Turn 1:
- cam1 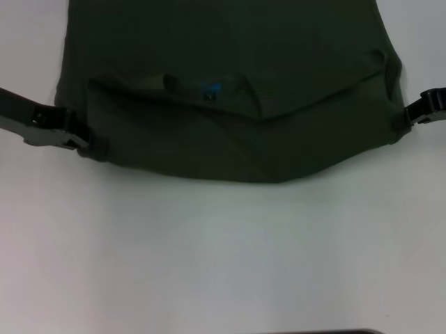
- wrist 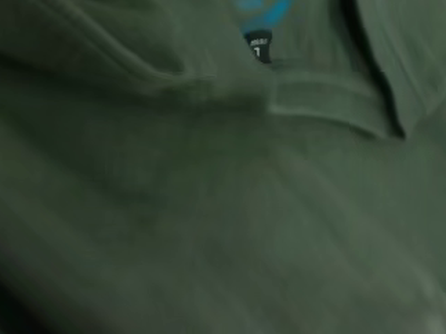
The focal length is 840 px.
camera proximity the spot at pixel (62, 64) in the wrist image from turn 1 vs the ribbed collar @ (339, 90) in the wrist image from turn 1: The spot at pixel (62, 64) in the wrist image from turn 1.
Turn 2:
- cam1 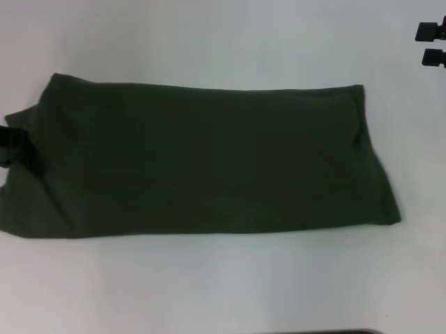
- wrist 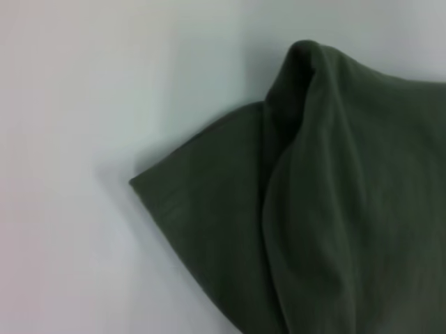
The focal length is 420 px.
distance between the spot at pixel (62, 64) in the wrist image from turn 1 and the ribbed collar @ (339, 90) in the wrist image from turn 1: 14.6 centimetres.
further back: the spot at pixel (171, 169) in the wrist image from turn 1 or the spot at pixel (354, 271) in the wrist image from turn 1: The spot at pixel (354, 271) in the wrist image from turn 1.
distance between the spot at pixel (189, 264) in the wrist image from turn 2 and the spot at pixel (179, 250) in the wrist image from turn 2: 0.9 centimetres.
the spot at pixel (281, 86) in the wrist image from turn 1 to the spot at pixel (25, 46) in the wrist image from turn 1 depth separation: 8.6 centimetres.
